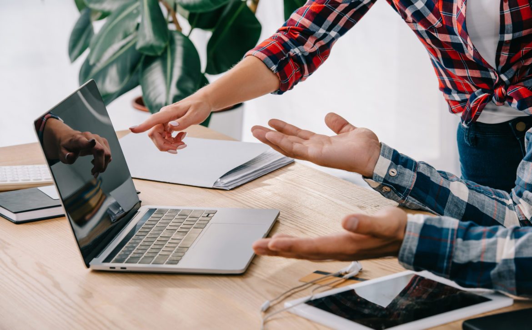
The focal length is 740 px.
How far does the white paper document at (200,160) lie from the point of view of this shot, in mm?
approx. 1327 millimetres

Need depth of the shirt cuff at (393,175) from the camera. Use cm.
approx. 104.6 centimetres

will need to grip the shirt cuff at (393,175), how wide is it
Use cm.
approx. 8.0 centimetres

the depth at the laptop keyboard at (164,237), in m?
approx. 1.021 metres

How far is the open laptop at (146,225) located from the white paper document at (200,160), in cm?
approx. 29.0 centimetres

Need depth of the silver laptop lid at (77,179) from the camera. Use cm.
approx. 97.6 centimetres

